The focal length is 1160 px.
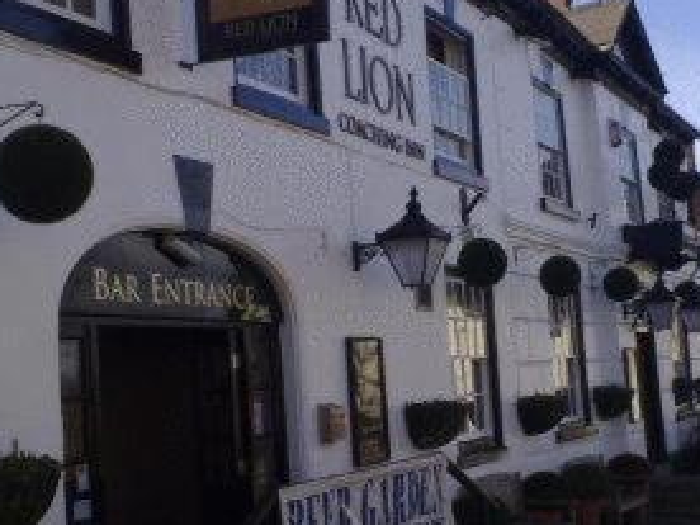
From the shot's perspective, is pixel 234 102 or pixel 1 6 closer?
pixel 1 6

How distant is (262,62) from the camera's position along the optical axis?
925 centimetres

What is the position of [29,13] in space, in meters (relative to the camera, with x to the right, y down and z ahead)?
(-1.81, -1.40, 6.64)

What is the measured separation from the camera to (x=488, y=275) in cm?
1113

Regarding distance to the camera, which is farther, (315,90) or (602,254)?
(602,254)

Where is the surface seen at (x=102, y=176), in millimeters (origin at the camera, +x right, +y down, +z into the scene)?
(-1494, -522, 7097)

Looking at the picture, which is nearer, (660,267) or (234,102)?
(234,102)

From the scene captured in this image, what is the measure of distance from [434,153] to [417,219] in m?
2.41

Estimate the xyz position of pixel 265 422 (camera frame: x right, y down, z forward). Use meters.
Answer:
(-0.64, 1.21, 8.81)

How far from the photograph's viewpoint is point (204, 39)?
7802mm

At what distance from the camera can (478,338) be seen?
1223 centimetres

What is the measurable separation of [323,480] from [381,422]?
3240mm

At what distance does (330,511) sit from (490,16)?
8391 mm

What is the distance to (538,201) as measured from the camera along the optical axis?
561 inches

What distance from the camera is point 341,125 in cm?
1000

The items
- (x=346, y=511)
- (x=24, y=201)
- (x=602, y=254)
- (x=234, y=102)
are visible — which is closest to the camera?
(x=24, y=201)

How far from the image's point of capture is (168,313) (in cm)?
777

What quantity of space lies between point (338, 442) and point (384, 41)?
3.97 m

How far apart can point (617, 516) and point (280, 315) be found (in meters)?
6.90

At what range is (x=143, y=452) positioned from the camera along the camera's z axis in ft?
30.0

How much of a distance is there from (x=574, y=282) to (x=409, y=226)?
16.4 ft

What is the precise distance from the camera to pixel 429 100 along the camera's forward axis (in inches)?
472

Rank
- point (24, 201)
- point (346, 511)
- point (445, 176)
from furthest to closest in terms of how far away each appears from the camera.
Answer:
point (445, 176), point (346, 511), point (24, 201)
